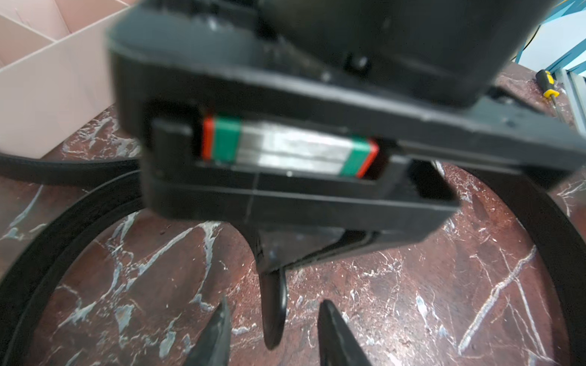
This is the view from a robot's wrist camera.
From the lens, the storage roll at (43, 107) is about 16.9 cm away.
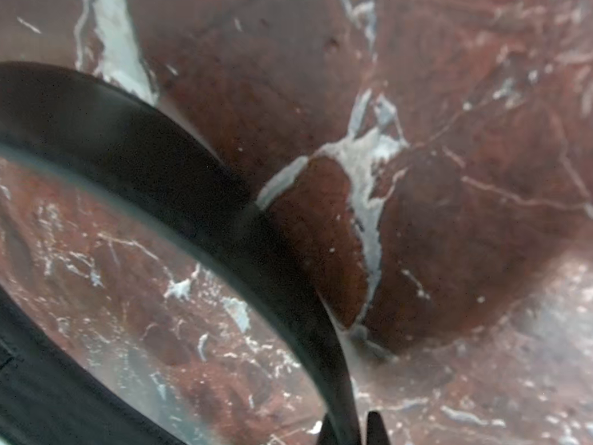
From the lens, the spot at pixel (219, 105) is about 9.1 cm away.
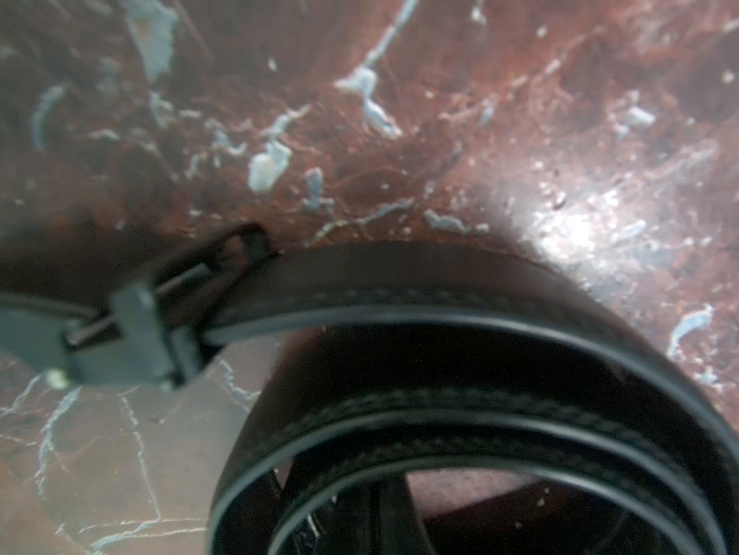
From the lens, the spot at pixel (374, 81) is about 6.5 cm away.
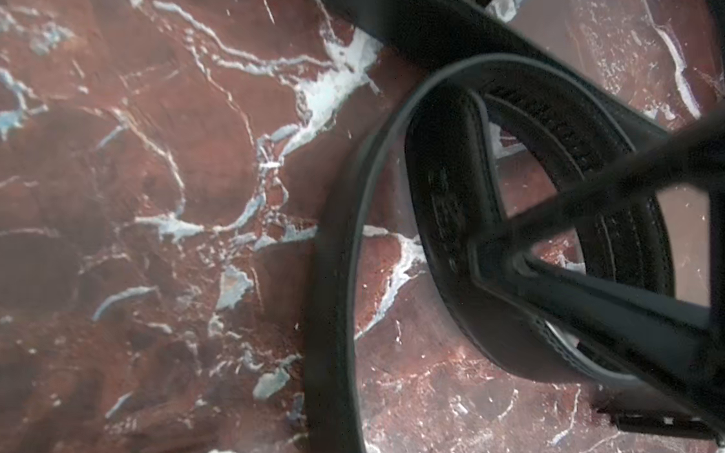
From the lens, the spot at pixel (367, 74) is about 18.1 cm away.
